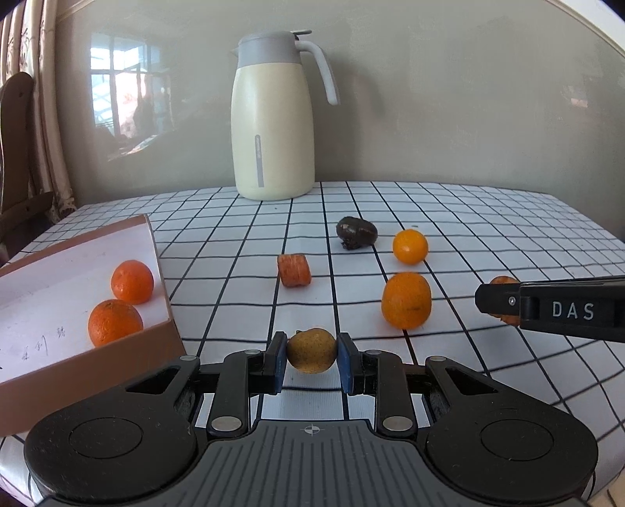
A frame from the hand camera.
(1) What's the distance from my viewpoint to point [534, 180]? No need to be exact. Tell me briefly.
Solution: Depth: 21 inches.
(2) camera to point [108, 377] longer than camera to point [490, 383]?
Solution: Yep.
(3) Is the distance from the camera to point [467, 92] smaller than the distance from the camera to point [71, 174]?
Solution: Yep.
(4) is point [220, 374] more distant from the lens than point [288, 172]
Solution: Nope.
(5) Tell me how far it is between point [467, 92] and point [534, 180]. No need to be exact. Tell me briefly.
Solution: Around 11 inches.
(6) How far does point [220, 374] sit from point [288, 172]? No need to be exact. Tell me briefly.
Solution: Somewhere around 15 inches.
